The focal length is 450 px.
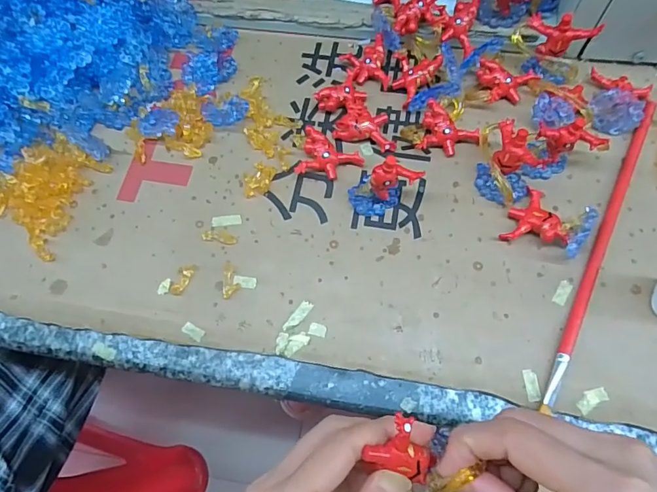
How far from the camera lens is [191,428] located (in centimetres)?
100.5

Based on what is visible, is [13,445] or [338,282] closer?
[338,282]

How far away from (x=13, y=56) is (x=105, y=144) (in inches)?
3.69

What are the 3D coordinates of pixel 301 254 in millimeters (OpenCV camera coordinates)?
(-19, 6, 313)

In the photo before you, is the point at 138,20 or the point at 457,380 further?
the point at 138,20

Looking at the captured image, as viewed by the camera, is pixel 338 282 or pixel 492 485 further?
pixel 338 282

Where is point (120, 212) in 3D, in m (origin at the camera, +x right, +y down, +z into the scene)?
(-0.155, -0.025, 0.335)

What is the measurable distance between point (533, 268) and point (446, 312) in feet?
0.222

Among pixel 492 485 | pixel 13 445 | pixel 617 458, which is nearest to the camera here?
pixel 617 458

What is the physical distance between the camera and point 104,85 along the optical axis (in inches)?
14.09

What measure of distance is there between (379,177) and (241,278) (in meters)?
0.116

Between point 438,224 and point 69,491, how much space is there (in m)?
0.650

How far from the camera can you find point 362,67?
365 millimetres

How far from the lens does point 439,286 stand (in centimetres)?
30.0

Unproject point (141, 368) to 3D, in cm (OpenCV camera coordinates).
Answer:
(-12.4, 8.1, 29.8)

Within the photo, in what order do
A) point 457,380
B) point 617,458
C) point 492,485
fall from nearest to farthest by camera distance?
point 617,458, point 492,485, point 457,380

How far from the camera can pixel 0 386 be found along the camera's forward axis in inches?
16.32

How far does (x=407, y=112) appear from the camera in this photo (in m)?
0.355

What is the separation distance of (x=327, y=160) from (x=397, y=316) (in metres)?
0.124

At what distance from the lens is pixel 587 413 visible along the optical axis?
26.8 cm

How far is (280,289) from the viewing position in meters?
0.305

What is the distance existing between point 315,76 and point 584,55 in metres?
0.220

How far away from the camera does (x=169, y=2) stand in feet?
1.265
